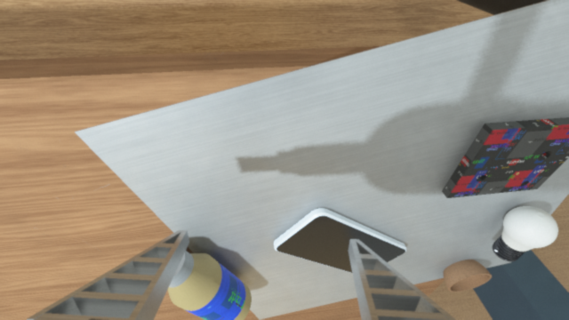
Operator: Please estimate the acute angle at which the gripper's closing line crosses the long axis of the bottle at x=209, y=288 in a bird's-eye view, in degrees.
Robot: 70
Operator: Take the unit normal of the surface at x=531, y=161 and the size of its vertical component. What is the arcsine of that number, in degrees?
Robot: 90
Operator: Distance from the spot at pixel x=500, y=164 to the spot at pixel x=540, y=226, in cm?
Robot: 10
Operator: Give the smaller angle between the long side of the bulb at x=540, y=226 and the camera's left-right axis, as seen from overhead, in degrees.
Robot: 85
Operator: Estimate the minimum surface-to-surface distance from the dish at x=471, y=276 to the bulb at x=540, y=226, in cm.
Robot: 5
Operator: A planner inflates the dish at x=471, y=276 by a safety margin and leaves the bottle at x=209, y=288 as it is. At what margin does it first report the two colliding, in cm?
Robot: 27
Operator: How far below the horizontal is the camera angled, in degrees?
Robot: 47
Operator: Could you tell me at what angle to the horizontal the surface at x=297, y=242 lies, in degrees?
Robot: 0
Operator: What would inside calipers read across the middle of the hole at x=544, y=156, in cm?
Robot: 1
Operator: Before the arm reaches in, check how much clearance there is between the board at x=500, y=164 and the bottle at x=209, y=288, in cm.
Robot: 22
